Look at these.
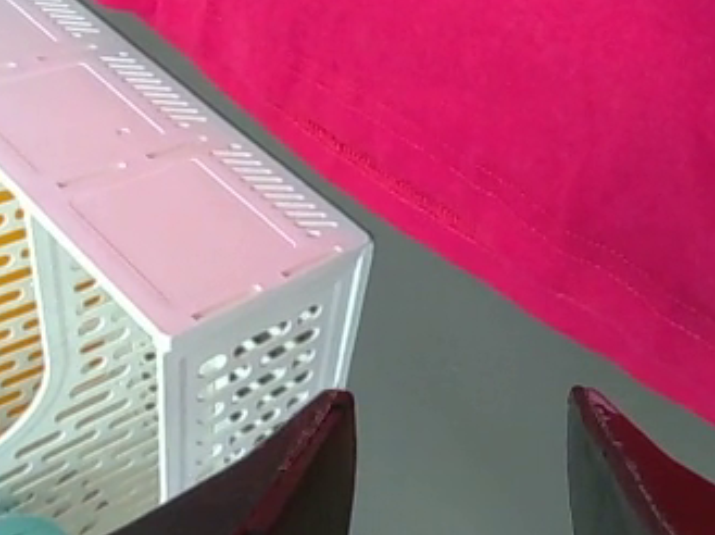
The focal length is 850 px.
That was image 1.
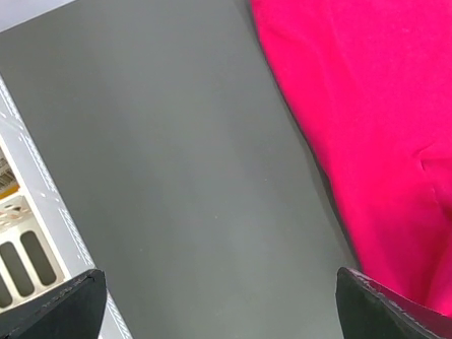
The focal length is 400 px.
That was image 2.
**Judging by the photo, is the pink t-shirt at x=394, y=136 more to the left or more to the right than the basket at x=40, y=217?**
right

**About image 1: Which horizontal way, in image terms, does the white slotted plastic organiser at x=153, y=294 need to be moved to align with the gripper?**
right

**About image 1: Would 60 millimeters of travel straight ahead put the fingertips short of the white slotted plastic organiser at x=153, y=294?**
yes

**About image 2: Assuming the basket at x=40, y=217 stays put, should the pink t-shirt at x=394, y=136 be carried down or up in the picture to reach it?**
down

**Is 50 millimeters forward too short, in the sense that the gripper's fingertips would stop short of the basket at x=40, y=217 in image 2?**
yes

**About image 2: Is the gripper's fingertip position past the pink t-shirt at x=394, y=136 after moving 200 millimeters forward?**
no

